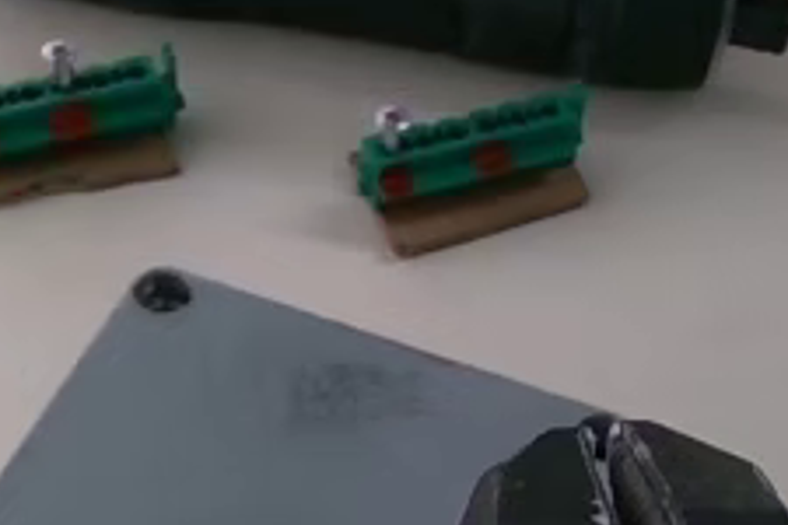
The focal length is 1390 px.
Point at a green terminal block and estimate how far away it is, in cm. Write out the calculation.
Position in the image: (418, 155)
Edge pixels: (358, 170), (582, 128)
Size in the image = √((582 - 358)² + (170 - 128)²) = 228 px
Actual size ≈ 4.6 cm
Distance from the camera = focal length × actual size / size in the image = 1390 × 4.6 / 228 = 28.0 cm
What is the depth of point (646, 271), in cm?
27.5
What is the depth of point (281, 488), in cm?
16.3
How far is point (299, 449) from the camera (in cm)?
16.7
